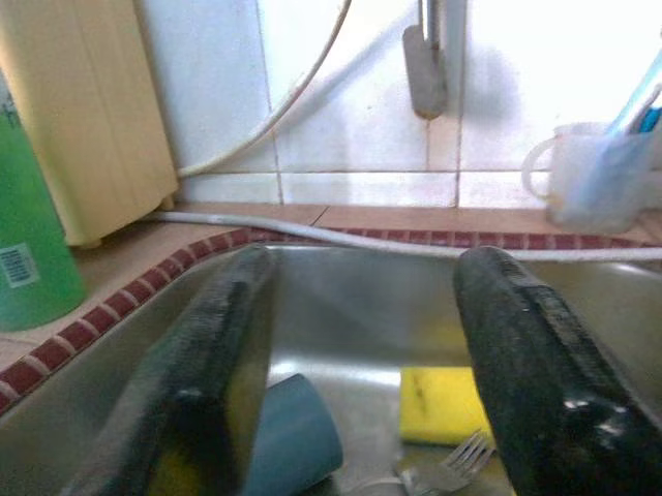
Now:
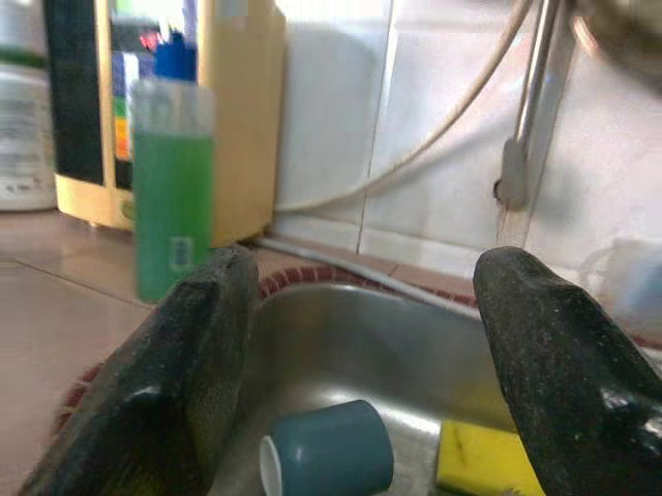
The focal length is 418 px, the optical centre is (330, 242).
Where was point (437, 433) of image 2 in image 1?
[397, 382]
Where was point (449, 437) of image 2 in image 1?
[409, 386]
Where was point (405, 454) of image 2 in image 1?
[367, 412]
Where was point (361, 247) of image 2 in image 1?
[285, 196]
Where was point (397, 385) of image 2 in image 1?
[348, 341]
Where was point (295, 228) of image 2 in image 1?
[206, 192]
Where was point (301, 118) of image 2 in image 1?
[176, 59]
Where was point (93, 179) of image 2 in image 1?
out of view
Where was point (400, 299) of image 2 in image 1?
[327, 248]
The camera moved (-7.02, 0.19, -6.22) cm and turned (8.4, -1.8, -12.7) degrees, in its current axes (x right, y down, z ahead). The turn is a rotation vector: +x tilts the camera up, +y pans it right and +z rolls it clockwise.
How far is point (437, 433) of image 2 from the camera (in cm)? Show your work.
In image 1: (397, 382)
Lens distortion: small
Without the rotation = (397, 382) rotated by (-8.4, 1.8, 12.7) degrees = (373, 469)
Disparity in x = 373 - 437 = -64 px
Pixels from centre = 373 - 330 = 43 px
Depth = (focal length * move right - pixels from centre * move ahead) / disparity = (418 * (-7.02) - 43 * (-6.22)) / (-64) = (-2934.36 - (-267.46)) / (-64) = -2666.9 / (-64) = 41.7 cm
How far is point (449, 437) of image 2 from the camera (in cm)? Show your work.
In image 1: (409, 386)
Lens distortion: small
Without the rotation = (409, 386) rotated by (-8.4, 1.8, 12.7) degrees = (385, 476)
Disparity in x = 385 - 449 = -64 px
Pixels from centre = 385 - 330 = 55 px
Depth = (focal length * move right - pixels from centre * move ahead) / disparity = (418 * (-7.02) - 55 * (-6.22)) / (-64) = (-2934.36 - (-342.1)) / (-64) = -2592.26 / (-64) = 40.5 cm
